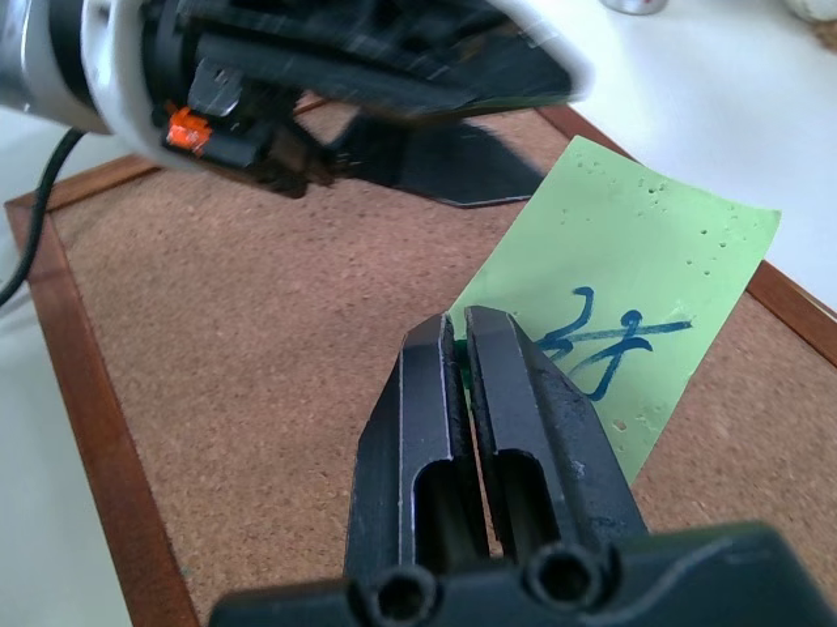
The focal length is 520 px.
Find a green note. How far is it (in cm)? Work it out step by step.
Location: (623, 267)
Edges: (508, 234), (707, 348)
Apparent size = √((707 - 508)² + (348 - 234)²) = 229 px
True size ≈ 4.8 cm
Distance = focal length · true size / apparent size = 520 · 4.8 / 229 = 10.9 cm
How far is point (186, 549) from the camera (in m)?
0.176
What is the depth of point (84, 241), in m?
0.244
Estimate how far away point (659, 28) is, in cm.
37.2
